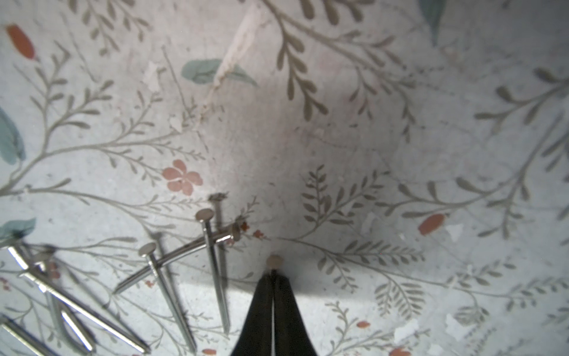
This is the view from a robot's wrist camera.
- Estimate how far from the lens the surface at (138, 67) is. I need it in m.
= 0.065
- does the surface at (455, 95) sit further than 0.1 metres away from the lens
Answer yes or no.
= no
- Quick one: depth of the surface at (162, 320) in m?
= 0.107
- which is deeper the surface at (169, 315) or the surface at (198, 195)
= surface at (169, 315)
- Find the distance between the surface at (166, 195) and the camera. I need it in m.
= 0.081
